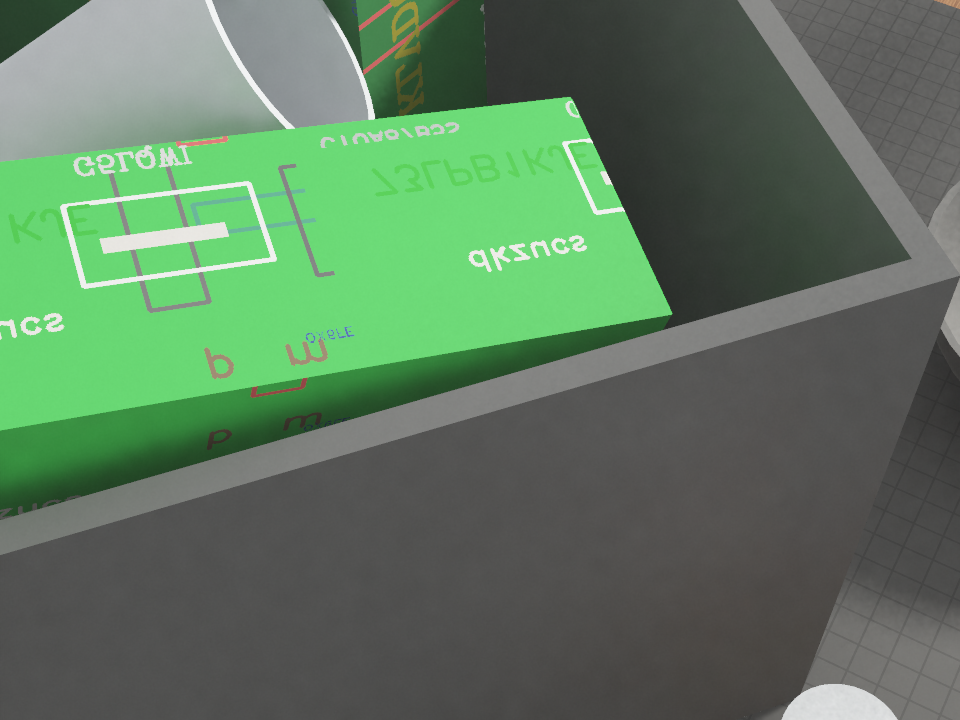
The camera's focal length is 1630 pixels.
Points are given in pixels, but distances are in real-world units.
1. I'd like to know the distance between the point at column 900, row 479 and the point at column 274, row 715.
28 cm
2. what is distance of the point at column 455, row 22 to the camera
47 cm
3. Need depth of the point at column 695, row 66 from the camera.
46 cm
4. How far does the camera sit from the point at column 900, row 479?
59 cm
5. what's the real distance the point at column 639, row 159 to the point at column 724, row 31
9 cm
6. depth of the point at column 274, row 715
42 cm
